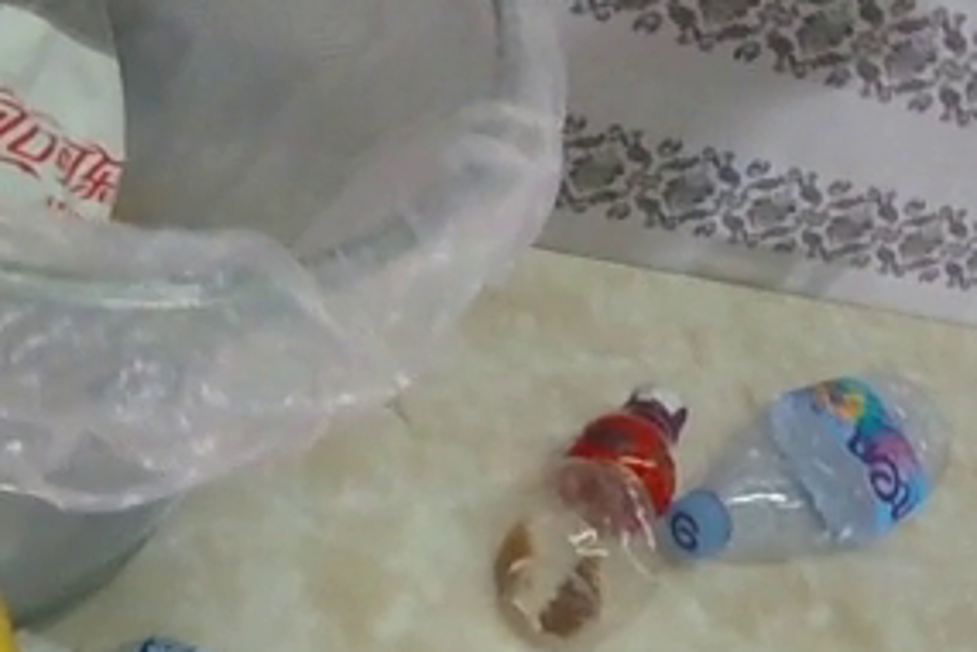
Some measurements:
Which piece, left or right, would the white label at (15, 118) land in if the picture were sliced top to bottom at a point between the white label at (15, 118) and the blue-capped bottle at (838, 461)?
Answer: left
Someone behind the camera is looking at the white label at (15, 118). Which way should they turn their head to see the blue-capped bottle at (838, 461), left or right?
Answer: right
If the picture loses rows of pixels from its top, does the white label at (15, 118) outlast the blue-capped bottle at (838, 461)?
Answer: no
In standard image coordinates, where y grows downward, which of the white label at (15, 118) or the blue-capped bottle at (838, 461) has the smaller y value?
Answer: the white label
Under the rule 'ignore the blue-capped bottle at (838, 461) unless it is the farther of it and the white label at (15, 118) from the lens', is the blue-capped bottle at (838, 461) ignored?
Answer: no
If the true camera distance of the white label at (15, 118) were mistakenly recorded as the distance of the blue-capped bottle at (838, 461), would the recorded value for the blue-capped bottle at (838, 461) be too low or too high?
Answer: too low
